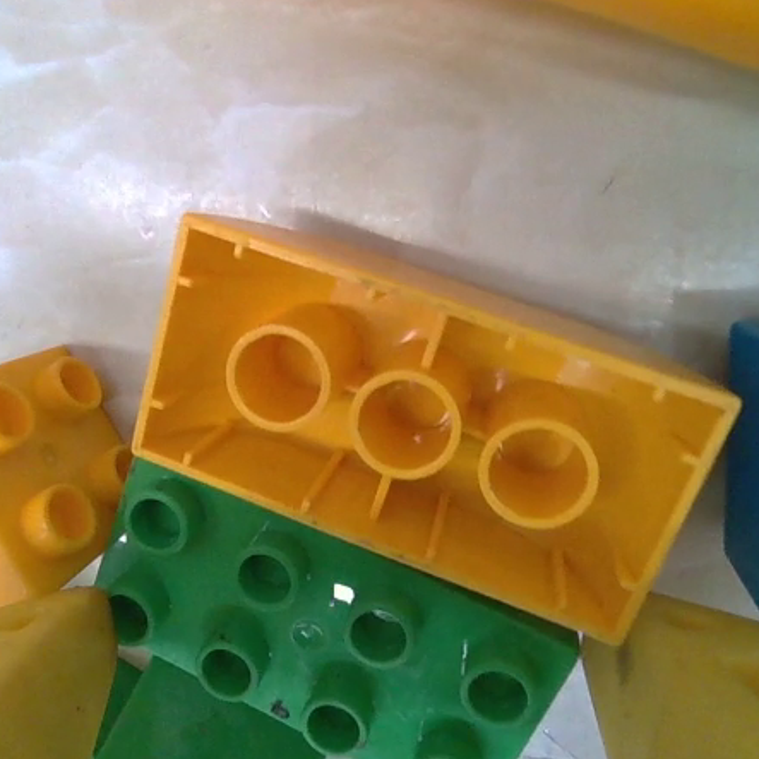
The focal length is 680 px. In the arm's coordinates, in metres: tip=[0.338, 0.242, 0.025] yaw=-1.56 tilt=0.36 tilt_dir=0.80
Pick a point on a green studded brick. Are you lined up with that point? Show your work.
Green studded brick: at (328, 624)
Spot straight below the gripper: (349, 620)
Offset right in the picture ≈ -0.002 m
Offset up in the picture ≈ 0.001 m
Picture right, in the arm's axes = (cos(yaw), sin(yaw)) = (cos(-1.56), sin(-1.56)) = (0.011, -1.000)
Picture up, in the arm's axes = (-sin(yaw), cos(yaw)) = (1.000, 0.011)
Move = offset right × picture right + offset up × picture up = -0.002 × (0.011, -1.000) + 0.001 × (1.000, 0.011) = (0.001, 0.002) m
New position = tip + move = (0.338, 0.242) + (0.001, 0.002) = (0.339, 0.244) m
Distance to move = √(0.001² + 0.002²) = 0.002 m
Lined up (within 0.02 m)? 0.002 < 0.02, so yes
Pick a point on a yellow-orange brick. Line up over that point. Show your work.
Yellow-orange brick: at (430, 418)
Spot straight below the gripper: (349, 620)
Offset right in the picture ≈ 0.010 m
Offset up in the picture ≈ 0.029 m
Picture right, in the arm's axes = (cos(yaw), sin(yaw)) = (cos(-1.56), sin(-1.56)) = (0.011, -1.000)
Picture up, in the arm's axes = (-sin(yaw), cos(yaw)) = (1.000, 0.011)
Move = offset right × picture right + offset up × picture up = 0.010 × (0.011, -1.000) + 0.029 × (1.000, 0.011) = (0.029, -0.010) m
New position = tip + move = (0.338, 0.242) + (0.029, -0.010) = (0.367, 0.232) m
Distance to move = √(0.029² + (-0.010)²) = 0.031 m
Lined up before the move (within 0.02 m)? 0.031 ≥ 0.02, so no
